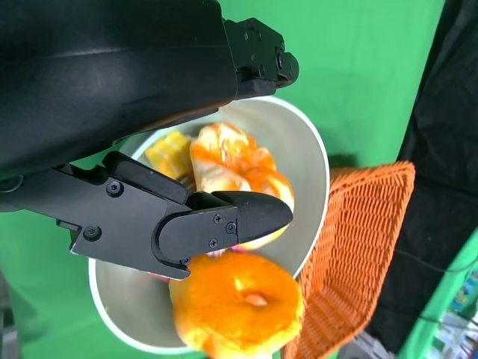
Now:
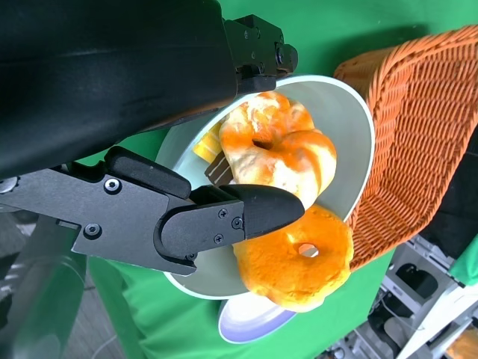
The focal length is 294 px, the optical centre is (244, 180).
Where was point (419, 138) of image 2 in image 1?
[354, 243]
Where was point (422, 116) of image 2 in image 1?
[356, 224]
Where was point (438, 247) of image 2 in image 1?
[379, 341]
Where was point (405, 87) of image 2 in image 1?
[342, 200]
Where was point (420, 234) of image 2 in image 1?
[362, 328]
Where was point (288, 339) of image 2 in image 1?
out of view
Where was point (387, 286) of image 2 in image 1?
out of view
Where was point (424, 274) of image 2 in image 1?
out of view
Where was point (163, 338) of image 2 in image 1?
out of view
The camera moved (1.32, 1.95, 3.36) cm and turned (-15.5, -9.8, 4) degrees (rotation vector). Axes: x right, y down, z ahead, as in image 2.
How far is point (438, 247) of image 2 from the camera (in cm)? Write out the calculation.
In image 1: (379, 341)
Lens distortion: small
Without the rotation = (379, 341) rotated by (15.5, 9.8, -4) degrees = (436, 248)
Shift in x = 436 - 438 = -2 px, too small to triangulate
Depth by eye ≈ 102.0 cm
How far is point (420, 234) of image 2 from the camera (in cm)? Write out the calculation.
In image 1: (362, 328)
Lens distortion: small
Without the rotation = (362, 328) rotated by (15.5, 9.8, -4) degrees = (419, 237)
Shift in y = 237 - 234 = 3 px, too small to triangulate
Depth by eye ≈ 106.5 cm
